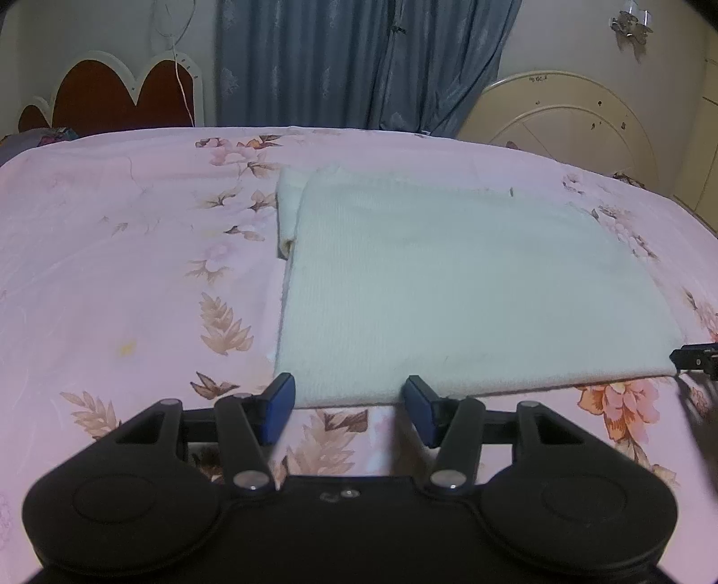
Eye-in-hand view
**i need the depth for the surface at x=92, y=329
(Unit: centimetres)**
About 16.5 centimetres.

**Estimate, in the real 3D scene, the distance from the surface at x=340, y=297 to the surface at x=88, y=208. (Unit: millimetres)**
About 306 millimetres.

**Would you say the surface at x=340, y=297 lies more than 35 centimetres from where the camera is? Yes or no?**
No.

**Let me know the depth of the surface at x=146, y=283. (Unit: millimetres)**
About 201 millimetres.

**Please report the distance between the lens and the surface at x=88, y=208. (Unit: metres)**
About 0.269 metres.

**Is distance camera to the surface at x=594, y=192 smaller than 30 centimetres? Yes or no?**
No.

